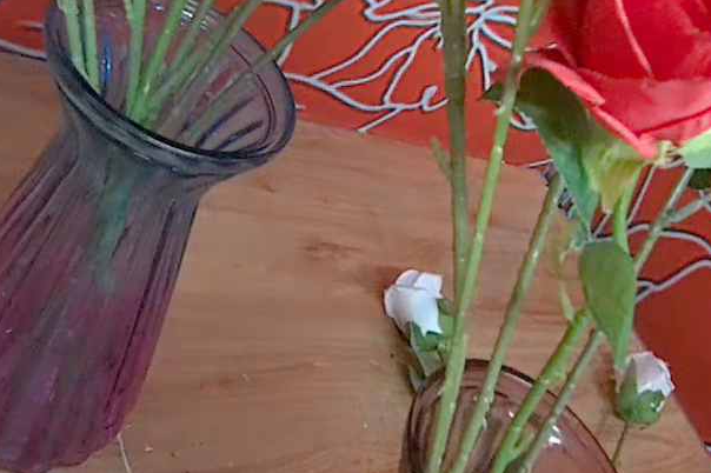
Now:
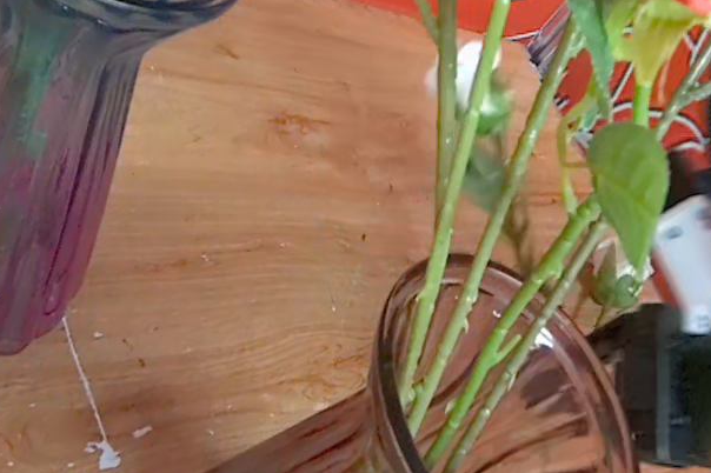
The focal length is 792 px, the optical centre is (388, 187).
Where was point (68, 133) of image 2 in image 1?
[138, 262]
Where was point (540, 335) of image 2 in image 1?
[552, 433]
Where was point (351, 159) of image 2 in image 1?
[378, 283]
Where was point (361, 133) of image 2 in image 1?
[388, 258]
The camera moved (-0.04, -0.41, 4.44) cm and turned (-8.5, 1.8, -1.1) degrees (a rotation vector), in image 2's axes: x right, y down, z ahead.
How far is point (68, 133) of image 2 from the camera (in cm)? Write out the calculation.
In image 1: (138, 262)
Lens distortion: small
Without the rotation = (138, 262) rotated by (8.5, -1.8, 1.1) degrees = (111, 139)
Disparity in x = 111 - 68 = 43 px
Pixels from centre = 111 - 388 = -277 px
Depth = (focal length * move right - pixels from centre * move ahead) / disparity = (792 * (-0.04) - (-277) * 4.44) / 43 = (-31.68 - (-1229.88)) / 43 = 1198.2 / 43 = 27.9 cm
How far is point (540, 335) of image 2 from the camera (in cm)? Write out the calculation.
In image 1: (552, 433)
Lens distortion: small, but non-square pixels can throw off triangulation
Depth by eye: about 26.7 cm
